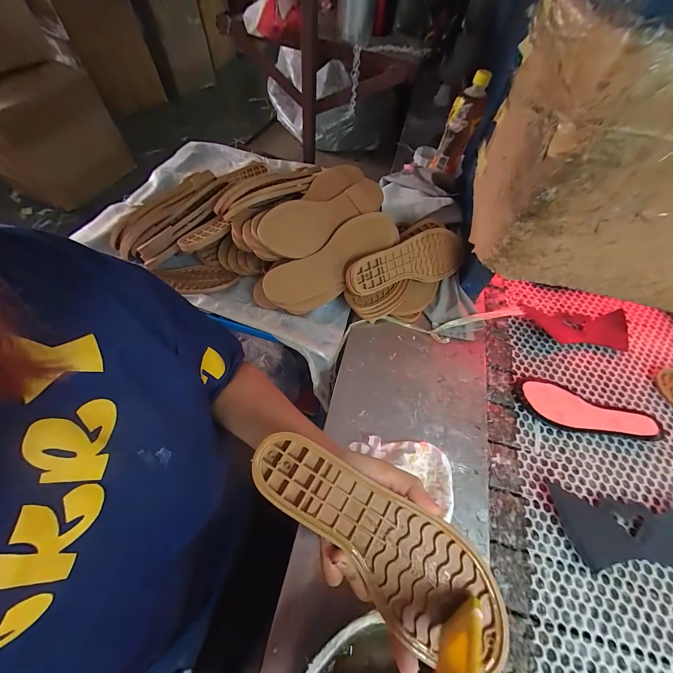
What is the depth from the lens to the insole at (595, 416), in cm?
46.9
